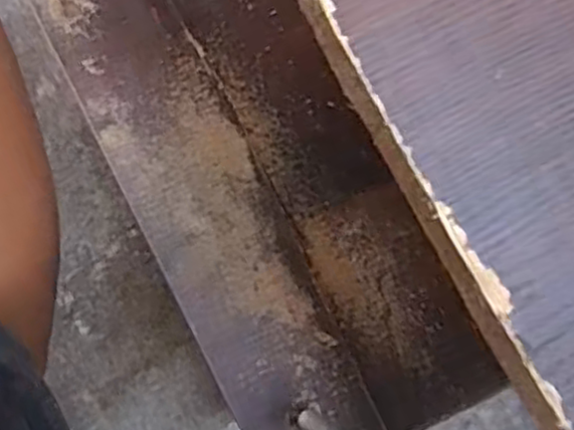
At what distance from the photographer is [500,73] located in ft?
0.528

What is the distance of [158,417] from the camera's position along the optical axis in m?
0.694

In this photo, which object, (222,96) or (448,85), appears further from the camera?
(222,96)

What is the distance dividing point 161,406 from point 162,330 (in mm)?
72

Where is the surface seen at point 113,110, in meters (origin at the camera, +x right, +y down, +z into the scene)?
(-0.097, -0.059, 0.399)

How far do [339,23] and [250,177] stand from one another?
247 mm

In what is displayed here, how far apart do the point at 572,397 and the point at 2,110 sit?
221 mm

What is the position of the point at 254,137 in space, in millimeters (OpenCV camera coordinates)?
(-20, -49, 456)

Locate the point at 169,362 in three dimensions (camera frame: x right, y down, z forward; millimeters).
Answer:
(-114, 142, 703)

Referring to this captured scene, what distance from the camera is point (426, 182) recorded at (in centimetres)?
15.8

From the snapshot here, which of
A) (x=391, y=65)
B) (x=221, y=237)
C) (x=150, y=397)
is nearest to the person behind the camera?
(x=391, y=65)

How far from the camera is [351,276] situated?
45.2 centimetres

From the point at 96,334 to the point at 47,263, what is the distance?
390 millimetres

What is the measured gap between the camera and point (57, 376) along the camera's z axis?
692 mm

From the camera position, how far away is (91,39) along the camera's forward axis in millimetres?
401

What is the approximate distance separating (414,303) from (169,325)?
323 millimetres

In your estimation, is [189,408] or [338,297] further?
[189,408]

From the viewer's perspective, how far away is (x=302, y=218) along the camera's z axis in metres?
0.453

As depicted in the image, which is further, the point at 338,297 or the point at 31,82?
the point at 31,82

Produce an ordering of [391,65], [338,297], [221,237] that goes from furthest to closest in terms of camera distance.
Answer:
[338,297] > [221,237] > [391,65]

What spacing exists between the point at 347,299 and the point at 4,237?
223mm

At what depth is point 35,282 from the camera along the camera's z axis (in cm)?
31.9

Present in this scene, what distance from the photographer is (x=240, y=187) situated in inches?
15.87
